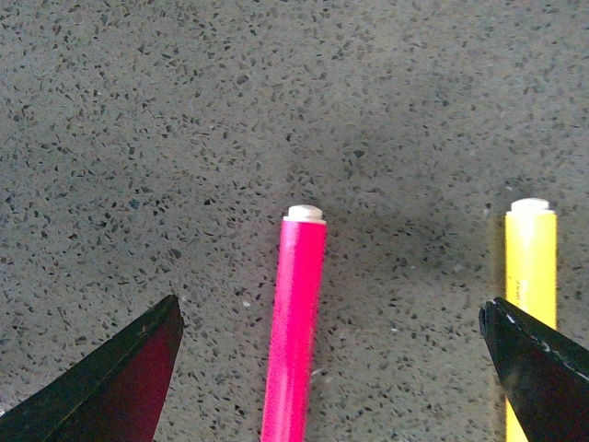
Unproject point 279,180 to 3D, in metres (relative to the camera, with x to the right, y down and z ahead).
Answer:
(-0.006, -0.017, 0.136)

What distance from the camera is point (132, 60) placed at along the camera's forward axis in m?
0.14

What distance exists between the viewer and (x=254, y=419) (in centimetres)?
13.6

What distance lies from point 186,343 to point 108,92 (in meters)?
0.10

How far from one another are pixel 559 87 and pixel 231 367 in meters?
0.16

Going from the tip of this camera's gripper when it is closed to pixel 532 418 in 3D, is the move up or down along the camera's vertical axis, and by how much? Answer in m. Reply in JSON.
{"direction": "down", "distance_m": 0.020}

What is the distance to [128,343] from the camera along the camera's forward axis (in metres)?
0.08

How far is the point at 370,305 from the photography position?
13.6 cm

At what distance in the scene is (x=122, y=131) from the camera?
0.14 m

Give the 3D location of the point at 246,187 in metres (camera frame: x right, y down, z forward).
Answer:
(-0.018, -0.014, 0.136)

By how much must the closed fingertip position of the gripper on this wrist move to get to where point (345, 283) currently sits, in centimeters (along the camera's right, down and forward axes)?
(1.1, -0.1, 3.6)

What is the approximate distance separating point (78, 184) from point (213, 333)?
74 mm

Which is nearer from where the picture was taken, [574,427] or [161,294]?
[574,427]

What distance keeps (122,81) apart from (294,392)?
12.8cm

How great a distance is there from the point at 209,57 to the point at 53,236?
0.09 m

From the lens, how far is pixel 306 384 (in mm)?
128

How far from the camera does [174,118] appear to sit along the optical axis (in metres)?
0.14

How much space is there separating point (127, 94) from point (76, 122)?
21mm

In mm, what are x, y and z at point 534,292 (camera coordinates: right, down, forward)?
(83, 23, 126)

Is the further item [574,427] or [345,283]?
[345,283]

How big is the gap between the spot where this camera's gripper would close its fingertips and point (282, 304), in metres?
0.03

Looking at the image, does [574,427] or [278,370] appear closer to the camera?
[574,427]

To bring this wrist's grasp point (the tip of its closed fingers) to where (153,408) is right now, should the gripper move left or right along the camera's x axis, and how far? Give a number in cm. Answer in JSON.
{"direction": "left", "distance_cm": 4.1}

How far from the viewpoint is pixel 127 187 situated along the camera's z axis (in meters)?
0.14

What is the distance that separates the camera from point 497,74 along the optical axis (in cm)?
13.7
